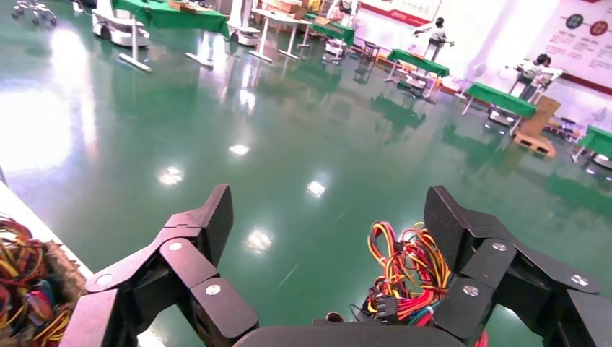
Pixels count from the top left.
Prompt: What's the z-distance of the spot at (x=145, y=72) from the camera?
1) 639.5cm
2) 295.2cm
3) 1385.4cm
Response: 2)

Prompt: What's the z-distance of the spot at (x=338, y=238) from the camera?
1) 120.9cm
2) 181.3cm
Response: 2)

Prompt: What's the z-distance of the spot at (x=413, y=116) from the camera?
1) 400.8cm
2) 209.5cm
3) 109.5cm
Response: 1)

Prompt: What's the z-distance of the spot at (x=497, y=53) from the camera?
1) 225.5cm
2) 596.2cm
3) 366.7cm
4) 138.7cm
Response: 2)

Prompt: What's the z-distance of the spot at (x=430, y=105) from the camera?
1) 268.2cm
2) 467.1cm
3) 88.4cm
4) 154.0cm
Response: 2)

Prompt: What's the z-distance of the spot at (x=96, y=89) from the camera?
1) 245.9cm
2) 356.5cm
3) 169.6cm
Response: 1)

